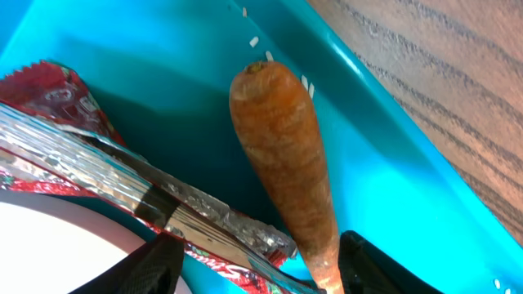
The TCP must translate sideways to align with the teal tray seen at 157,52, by 4.0 centimetres left.
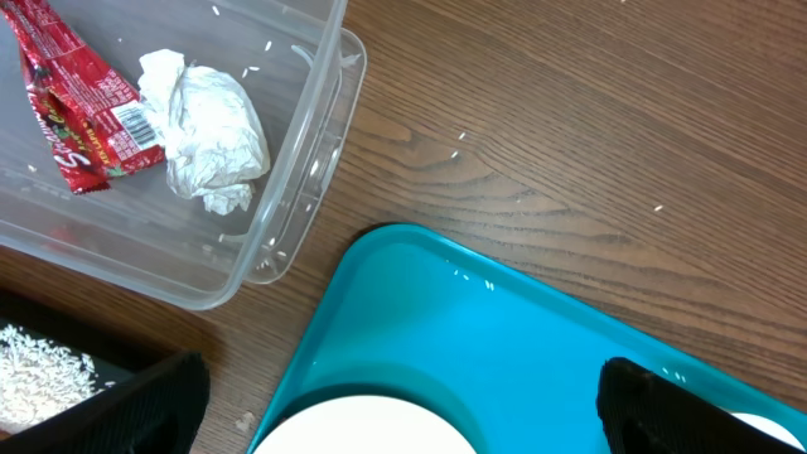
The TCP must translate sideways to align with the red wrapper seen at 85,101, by 18.9 centimetres left.
